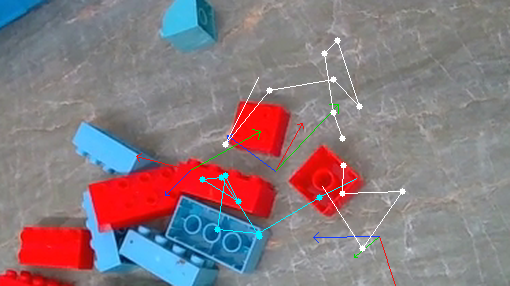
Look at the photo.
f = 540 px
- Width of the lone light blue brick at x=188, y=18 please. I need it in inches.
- About 1.6 in.
